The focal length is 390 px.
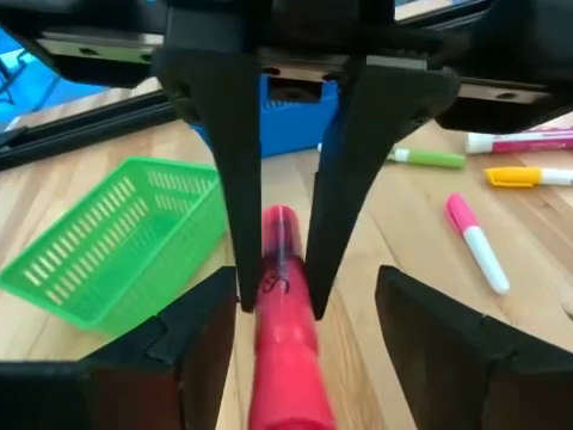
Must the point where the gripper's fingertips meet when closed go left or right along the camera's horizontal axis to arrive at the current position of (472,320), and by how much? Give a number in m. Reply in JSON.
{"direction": "right", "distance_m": 0.029}

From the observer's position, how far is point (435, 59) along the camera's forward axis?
11.9 centimetres

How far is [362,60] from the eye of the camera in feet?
0.383

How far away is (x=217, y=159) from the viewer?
111mm

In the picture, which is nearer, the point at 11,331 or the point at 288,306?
the point at 288,306

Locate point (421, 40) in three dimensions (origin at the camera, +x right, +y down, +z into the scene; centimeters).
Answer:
(3.9, -5.1, 11.3)

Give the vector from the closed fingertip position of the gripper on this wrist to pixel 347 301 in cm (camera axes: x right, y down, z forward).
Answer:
(3.5, 3.8, 15.1)

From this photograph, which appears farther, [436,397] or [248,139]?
[248,139]

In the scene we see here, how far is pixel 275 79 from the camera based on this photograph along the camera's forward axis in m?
0.130

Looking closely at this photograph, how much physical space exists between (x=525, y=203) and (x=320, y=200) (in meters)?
0.239

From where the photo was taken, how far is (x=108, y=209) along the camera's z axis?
1.090 ft

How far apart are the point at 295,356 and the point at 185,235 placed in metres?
0.211

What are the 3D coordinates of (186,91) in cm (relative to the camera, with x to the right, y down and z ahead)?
(-2.8, -3.5, 10.9)

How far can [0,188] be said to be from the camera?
1.584 ft

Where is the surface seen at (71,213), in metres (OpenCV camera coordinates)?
(-0.174, -0.001, 0.306)

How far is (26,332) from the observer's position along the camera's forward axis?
297mm

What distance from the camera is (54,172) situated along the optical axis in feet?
1.581

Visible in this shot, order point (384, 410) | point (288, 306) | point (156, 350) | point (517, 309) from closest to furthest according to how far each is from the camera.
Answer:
point (156, 350), point (288, 306), point (384, 410), point (517, 309)

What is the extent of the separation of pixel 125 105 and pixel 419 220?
17.42 inches

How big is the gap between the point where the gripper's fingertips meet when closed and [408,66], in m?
0.072

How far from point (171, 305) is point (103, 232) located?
0.935 feet

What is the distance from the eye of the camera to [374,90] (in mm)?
104

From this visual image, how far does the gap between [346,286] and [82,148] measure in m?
0.424

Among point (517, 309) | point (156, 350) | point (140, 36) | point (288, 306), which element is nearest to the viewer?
point (156, 350)

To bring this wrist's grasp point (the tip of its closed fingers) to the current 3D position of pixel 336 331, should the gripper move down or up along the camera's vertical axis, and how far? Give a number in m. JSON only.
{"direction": "down", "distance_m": 0.054}

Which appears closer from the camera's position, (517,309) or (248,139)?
(248,139)

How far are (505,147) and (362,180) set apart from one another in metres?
0.275
